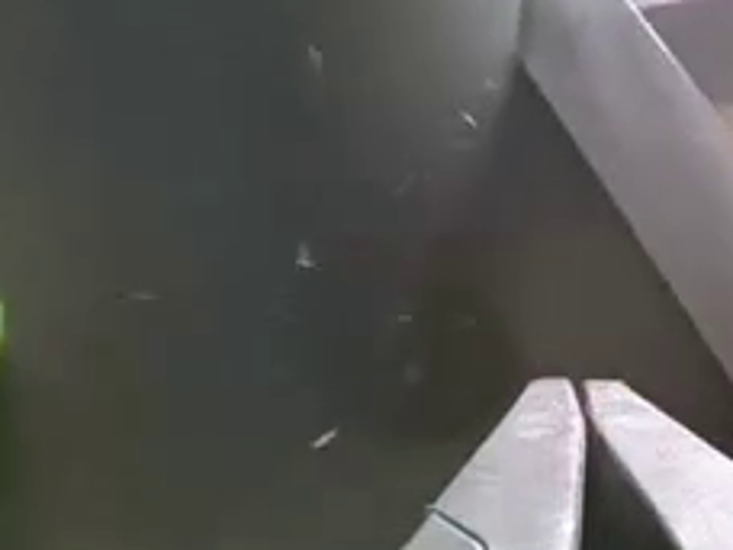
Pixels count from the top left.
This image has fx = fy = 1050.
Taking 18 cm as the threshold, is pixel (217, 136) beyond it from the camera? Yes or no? Yes
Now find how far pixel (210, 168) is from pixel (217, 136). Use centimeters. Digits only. 1.1
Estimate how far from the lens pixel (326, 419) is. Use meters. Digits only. 0.229
